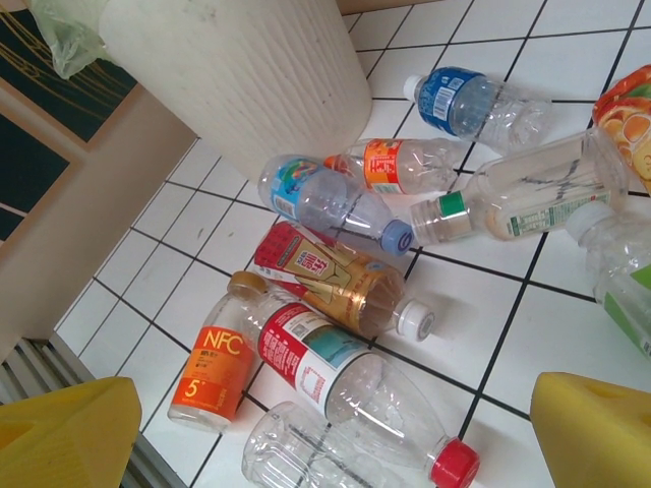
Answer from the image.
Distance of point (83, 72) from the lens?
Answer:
649 mm
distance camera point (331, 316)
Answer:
350 mm
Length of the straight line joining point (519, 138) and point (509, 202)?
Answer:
91 mm
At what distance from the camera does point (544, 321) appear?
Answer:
305 mm
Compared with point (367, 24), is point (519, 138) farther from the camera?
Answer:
No
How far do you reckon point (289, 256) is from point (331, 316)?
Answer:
69 mm
